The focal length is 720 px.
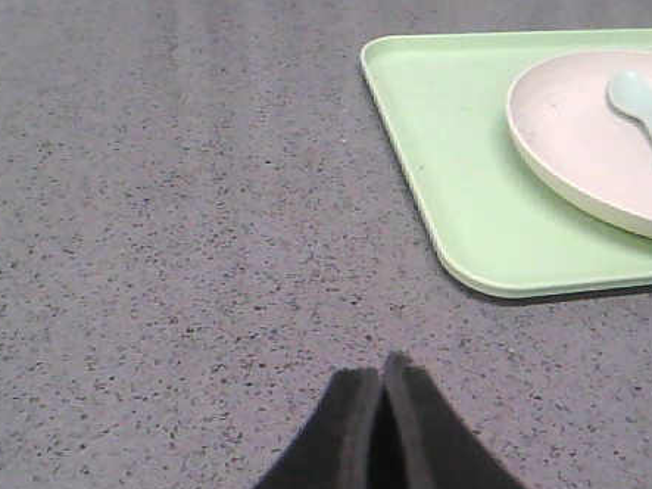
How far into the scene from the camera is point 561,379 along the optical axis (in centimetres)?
30.7

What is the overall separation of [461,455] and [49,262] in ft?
1.00

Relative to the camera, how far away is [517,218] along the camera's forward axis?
0.39m

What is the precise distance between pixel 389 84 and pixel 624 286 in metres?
0.23

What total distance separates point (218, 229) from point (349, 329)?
3.75 inches

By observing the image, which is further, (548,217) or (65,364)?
(548,217)

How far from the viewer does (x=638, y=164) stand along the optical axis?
42.6 centimetres

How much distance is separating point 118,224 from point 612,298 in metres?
0.25

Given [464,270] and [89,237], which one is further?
[89,237]

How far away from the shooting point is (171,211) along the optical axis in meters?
0.39

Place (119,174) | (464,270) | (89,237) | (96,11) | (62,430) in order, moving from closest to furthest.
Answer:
1. (62,430)
2. (464,270)
3. (89,237)
4. (119,174)
5. (96,11)

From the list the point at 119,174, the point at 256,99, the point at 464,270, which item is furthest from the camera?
the point at 256,99

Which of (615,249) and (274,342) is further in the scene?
(615,249)

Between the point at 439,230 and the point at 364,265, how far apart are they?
0.160 feet

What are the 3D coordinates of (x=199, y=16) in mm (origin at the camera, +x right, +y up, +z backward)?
(-97, 175, -568)

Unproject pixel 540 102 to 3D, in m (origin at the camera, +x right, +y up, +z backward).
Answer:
(0.141, 0.093, -0.465)

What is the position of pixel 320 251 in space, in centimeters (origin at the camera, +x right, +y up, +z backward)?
(-0.3, -0.3, -36.6)

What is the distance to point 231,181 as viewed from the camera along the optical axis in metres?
0.41

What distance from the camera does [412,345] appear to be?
31.9cm

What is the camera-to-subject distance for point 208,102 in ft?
1.55

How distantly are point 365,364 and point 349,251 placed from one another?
0.07 m

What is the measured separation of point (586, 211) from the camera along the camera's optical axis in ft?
1.23

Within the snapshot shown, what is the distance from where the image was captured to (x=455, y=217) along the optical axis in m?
0.39
